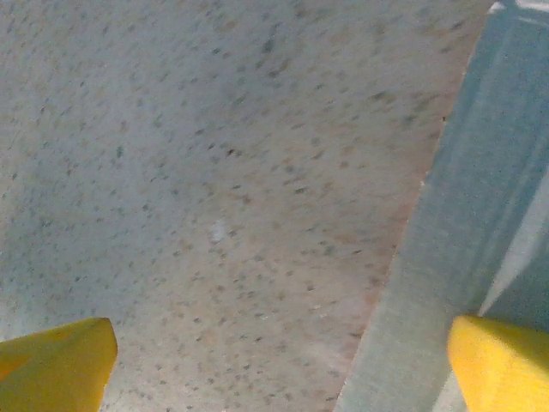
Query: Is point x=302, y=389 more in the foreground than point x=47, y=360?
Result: No.
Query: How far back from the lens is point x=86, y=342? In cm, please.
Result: 8.1cm.
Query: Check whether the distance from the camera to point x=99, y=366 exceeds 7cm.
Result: Yes.
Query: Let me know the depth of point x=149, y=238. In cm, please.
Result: 15.2cm.
